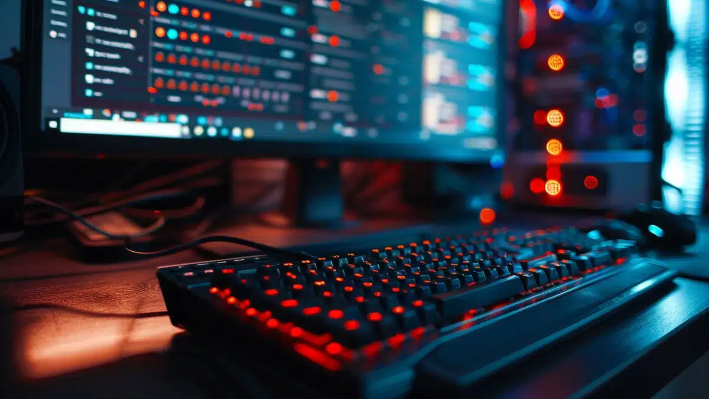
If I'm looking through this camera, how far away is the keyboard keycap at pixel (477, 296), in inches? 19.0
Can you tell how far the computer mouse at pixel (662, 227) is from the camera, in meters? 0.832
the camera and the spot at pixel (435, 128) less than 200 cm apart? Yes.
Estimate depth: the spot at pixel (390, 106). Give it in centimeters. 90.6
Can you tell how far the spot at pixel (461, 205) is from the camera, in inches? 42.5
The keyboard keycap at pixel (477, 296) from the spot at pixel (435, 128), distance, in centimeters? 50.9
